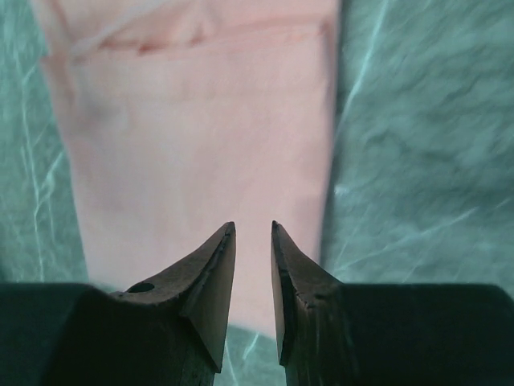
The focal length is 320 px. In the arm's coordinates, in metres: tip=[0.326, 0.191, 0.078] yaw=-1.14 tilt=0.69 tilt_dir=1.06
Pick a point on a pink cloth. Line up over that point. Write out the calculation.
Pink cloth: pixel (193, 106)
Where the gripper would land: (300, 189)
Offset right in the picture: about -0.077 m
Offset up in the picture: about 0.051 m
Picture right, in the arm's axes = (cos(yaw), sin(yaw)) = (cos(-1.14), sin(-1.14)) = (0.418, -0.909)
Picture up, in the arm's axes = (-sin(yaw), cos(yaw)) = (0.909, 0.418)
Move = offset right * picture right + offset up * picture up = -0.077 * (0.418, -0.909) + 0.051 * (0.909, 0.418) = (0.014, 0.091) m
New position = tip + move = (0.326, 0.191) + (0.014, 0.091) = (0.340, 0.282) m
Length of the move = sqrt(0.014^2 + 0.091^2) = 0.092 m
Lined up to begin with (within 0.02 m)? 0.092 >= 0.02, so no
